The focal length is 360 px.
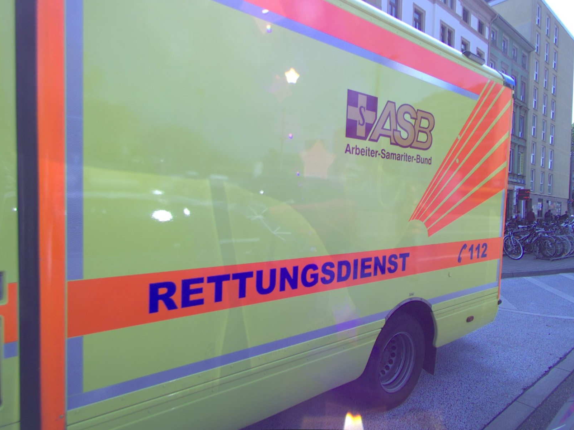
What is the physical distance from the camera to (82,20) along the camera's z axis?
1.18 metres

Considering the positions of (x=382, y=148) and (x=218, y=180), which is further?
(x=382, y=148)

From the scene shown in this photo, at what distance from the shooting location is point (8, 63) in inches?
47.6

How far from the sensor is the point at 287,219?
1895mm

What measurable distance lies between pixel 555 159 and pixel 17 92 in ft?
162

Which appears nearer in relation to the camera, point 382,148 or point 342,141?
point 342,141

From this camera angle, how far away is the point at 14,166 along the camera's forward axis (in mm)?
1273

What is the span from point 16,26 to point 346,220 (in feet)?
5.19

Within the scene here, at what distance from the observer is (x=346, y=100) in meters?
1.83

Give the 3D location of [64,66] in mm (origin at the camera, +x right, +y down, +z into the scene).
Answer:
(-767, -495, 1263)

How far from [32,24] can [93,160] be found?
1.53ft

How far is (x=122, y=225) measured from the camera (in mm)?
1450

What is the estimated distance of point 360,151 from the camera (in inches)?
81.5

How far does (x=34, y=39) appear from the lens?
124 cm

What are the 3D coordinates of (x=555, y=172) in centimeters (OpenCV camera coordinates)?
(3054, -468, 3906)

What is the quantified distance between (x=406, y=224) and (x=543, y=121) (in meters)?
43.3

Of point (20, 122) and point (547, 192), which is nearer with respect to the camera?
point (20, 122)

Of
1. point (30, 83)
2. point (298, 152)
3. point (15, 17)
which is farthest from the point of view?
point (298, 152)

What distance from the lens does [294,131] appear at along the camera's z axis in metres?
1.62

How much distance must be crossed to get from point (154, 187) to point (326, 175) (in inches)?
39.3

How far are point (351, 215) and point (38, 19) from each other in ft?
5.46

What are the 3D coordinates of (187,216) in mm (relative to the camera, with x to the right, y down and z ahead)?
(-434, 5, 1589)

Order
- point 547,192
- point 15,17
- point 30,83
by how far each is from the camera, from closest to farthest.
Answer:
1. point 15,17
2. point 30,83
3. point 547,192
